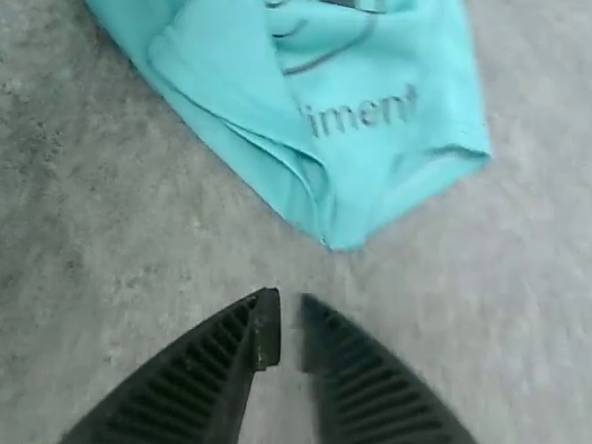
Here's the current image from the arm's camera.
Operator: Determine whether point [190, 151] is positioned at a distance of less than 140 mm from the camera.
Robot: no
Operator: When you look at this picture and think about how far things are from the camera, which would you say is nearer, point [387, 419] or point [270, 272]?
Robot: point [387, 419]
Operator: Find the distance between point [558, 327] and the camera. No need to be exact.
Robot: 338 mm
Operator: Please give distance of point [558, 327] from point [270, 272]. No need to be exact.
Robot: 207 mm
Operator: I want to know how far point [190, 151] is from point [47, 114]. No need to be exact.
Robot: 63 mm
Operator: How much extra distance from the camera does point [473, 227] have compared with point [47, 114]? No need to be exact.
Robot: 78 mm
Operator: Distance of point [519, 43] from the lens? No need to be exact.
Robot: 311 mm
